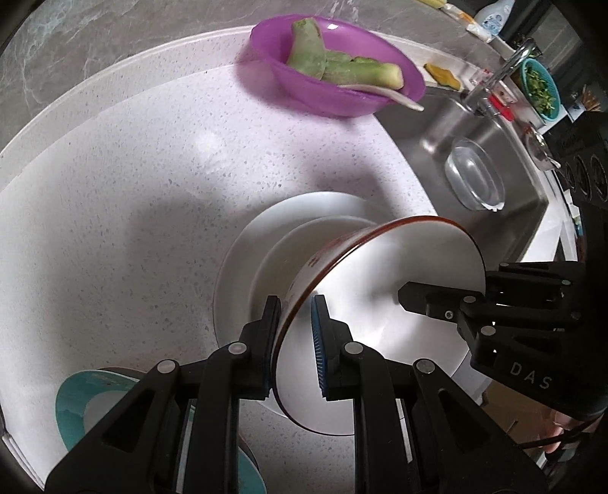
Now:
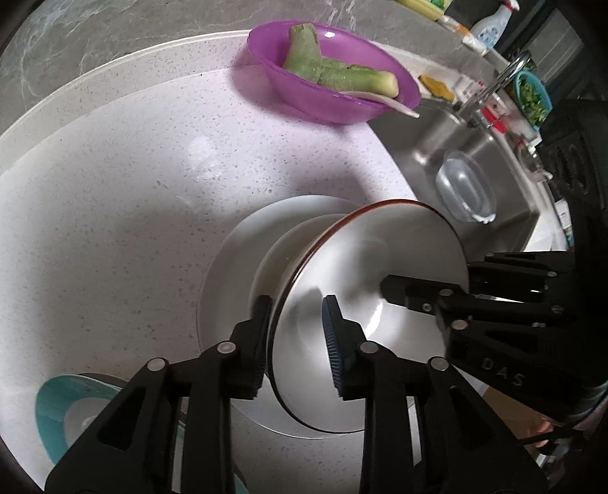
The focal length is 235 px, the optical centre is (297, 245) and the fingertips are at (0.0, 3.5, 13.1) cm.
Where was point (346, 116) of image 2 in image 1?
[351, 109]
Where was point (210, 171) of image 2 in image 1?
[220, 168]
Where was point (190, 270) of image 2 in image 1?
[205, 265]
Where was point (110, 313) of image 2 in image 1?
[127, 309]
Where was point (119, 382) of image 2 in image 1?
[137, 375]
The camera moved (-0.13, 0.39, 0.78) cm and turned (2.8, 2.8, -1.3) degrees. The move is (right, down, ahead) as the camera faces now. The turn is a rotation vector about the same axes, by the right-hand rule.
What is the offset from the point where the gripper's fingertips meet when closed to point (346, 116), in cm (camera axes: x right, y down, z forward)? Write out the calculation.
In image 1: (351, 109)
Lens distortion: too large to triangulate
Depth ≈ 23.8 cm
Right of the camera ≈ 5.7 cm
Down from the camera ≈ -15.0 cm
From the fingertips = (right, down, depth) − fingertips = (5.7, -15.0, 23.8) − (0.0, 3.5, 13.1) = (5.7, -18.5, 10.7) cm
Between the fingers? no
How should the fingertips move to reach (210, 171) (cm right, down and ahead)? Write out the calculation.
In image 1: (220, 168)
Lens distortion: small
Corrected for the turn = (220, 168) rotated by (-2.8, -2.8, 1.3) degrees = (210, 177)
Parallax in y = 177 − 171 = 6 px, too small to triangulate
Depth ≈ 22.8 cm
Right of the camera ≈ -9.1 cm
Down from the camera ≈ -7.8 cm
From the fingertips = (right, down, depth) − fingertips = (-9.1, -7.8, 22.8) − (0.0, 3.5, 13.1) = (-9.1, -11.3, 9.7) cm
Between the fingers? no
